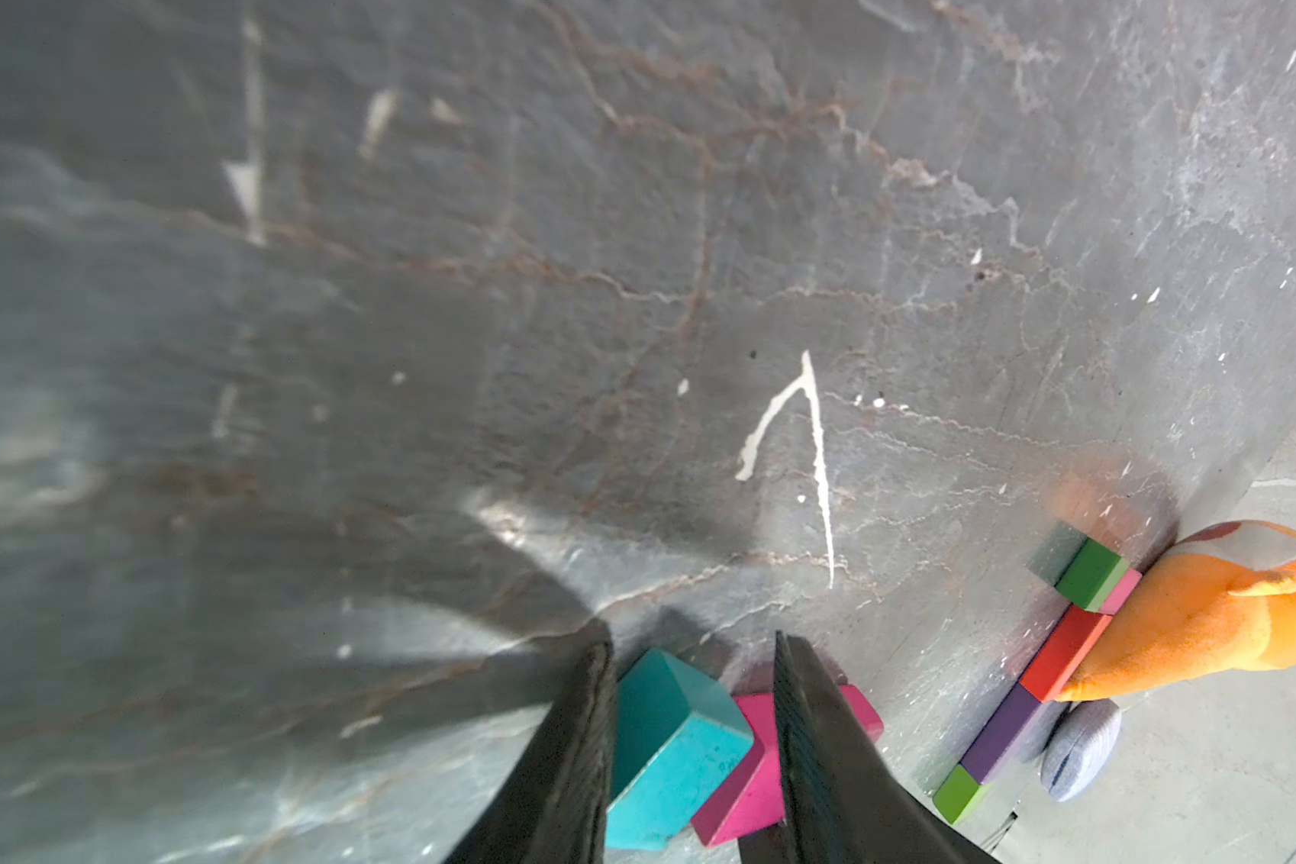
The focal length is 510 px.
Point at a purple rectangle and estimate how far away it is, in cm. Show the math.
Position in the image: (1004, 732)
Opposite edges: (973, 776), (1029, 692)
Size in pixels = √((1029 − 973)² + (776 − 692)²) = 101 px
Physical size ≈ 5.8 cm
Distance = focal length × physical size / size in pixels = 510 × 5.8 / 101 = 29.3 cm
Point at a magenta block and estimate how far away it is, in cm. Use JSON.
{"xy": [744, 808], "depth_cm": 11.6}
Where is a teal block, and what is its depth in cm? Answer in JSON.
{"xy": [683, 735], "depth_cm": 8.9}
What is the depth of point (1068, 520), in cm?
22.1
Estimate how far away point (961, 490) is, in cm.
14.7
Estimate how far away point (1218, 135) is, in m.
0.140
